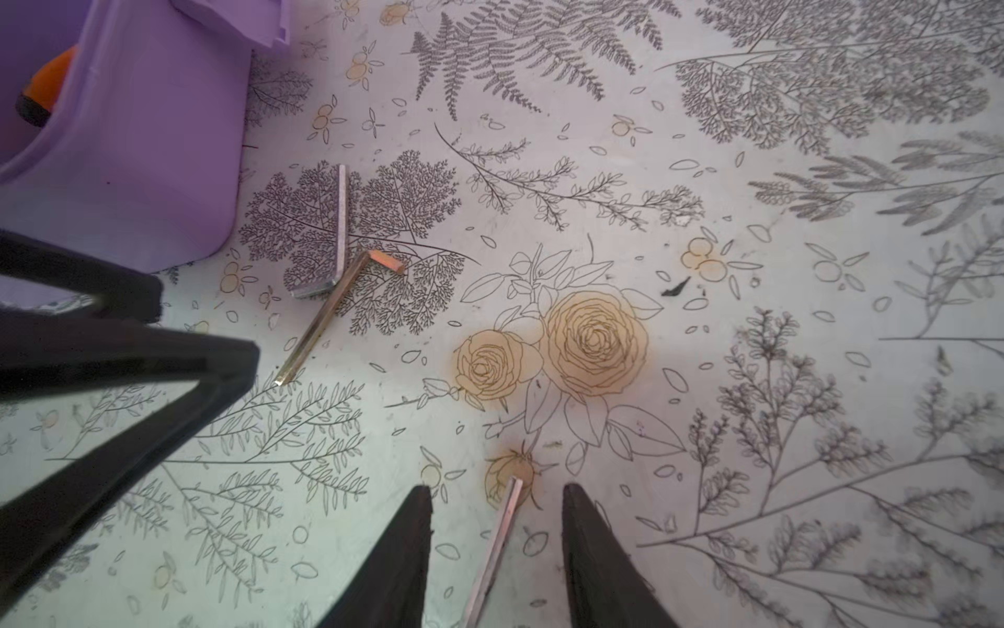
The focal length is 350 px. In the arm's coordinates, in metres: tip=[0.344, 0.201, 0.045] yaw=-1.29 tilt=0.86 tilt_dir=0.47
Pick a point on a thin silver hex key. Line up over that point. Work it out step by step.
Thin silver hex key: at (497, 543)
Going straight down, the gripper lands at: (511, 493)
Error right in the picture ≈ -0.005 m
Error up in the picture ≈ -0.014 m
Picture right, in the arm's axes = (cos(yaw), sin(yaw)) = (cos(-1.29), sin(-1.29)) = (0.277, -0.961)
Picture up, in the arm's axes = (-sin(yaw), cos(yaw)) = (0.961, 0.277)
Move = error right × picture right + error up × picture up = -0.005 × (0.277, -0.961) + (-0.014) × (0.961, 0.277) = (-0.015, 0.001) m
New position = tip + move = (0.344, 0.201) + (-0.015, 0.001) = (0.329, 0.202) m
Length of the move = √((-0.015)² + 0.001²) = 0.015 m
Lined up before moving (within 0.02 m)? 0.015 < 0.02, so yes
